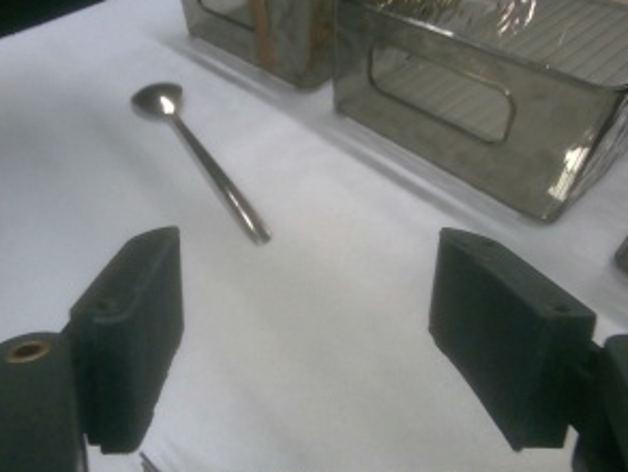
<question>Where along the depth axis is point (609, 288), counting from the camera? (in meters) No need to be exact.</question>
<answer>0.22 m</answer>
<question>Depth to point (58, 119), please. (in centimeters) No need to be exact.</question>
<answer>31 cm</answer>
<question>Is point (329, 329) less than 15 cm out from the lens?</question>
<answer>no</answer>
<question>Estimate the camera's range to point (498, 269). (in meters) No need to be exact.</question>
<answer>0.09 m</answer>
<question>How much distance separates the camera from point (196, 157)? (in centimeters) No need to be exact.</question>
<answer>28 cm</answer>
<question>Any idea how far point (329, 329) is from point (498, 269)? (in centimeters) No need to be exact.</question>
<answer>13 cm</answer>
